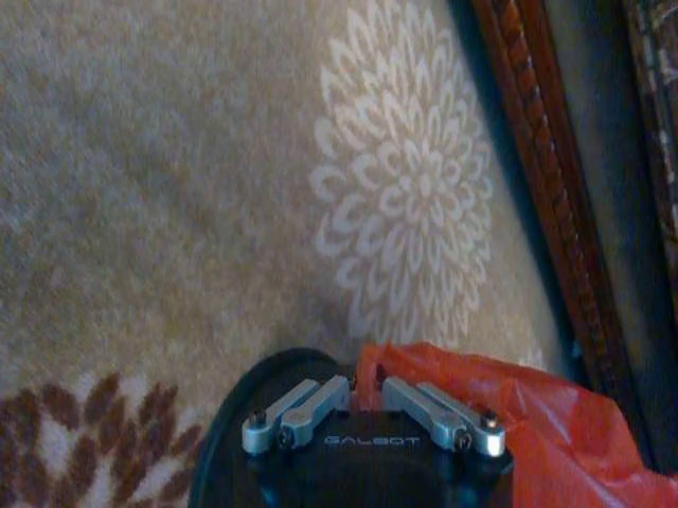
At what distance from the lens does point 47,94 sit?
257 millimetres

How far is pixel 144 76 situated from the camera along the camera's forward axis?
11.85 inches

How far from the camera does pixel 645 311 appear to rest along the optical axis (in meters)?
0.663

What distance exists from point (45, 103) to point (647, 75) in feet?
1.945

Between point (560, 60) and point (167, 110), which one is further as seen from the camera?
point (560, 60)

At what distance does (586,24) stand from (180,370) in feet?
1.942

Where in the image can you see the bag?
(507, 414)

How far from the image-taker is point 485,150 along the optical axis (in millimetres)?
672

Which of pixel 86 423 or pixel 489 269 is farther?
pixel 489 269

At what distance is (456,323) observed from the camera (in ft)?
1.999

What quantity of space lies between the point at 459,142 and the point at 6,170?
590 mm

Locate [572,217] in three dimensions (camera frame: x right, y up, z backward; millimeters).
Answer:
(414, 55, -622)

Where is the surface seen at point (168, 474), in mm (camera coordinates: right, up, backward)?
(-159, -148, -309)

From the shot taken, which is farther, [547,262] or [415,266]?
[547,262]

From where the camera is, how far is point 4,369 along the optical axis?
0.793 ft

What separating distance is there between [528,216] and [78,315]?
32.57 inches

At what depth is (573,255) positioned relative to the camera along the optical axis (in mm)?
660

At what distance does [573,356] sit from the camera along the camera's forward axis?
3.184ft
